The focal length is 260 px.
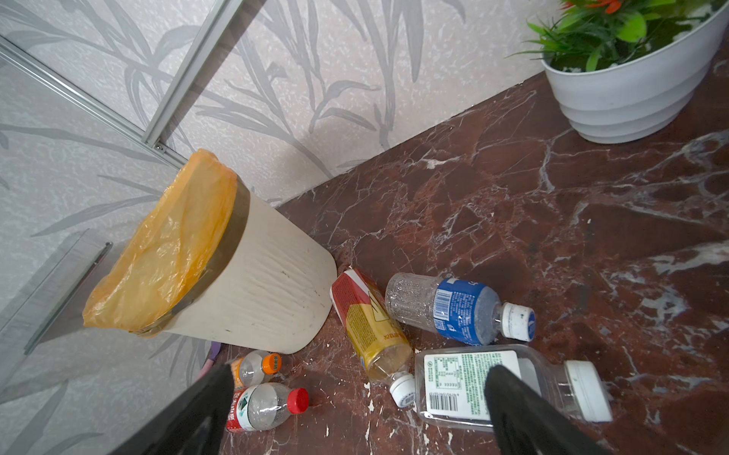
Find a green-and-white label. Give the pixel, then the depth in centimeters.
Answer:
(469, 374), 25.3 centimeters

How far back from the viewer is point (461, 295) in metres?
0.27

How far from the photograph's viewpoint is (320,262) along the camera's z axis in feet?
1.60

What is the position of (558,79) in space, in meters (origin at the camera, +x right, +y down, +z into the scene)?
(0.212, -0.146, 0.267)

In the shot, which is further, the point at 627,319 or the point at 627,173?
the point at 627,173

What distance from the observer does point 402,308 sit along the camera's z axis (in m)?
0.32

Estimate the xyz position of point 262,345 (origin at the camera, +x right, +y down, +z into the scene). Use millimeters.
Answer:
(-161, 191, 447)

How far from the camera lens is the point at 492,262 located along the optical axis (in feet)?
1.08

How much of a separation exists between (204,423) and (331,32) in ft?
1.80

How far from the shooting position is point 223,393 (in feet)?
0.29

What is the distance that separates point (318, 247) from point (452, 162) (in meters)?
0.29

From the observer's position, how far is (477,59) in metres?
0.45

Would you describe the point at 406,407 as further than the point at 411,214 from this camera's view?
No

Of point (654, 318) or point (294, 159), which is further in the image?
point (294, 159)

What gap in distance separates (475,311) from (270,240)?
297 millimetres

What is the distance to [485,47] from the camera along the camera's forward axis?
435 millimetres

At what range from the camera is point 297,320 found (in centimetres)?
43.8

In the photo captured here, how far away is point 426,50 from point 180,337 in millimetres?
931
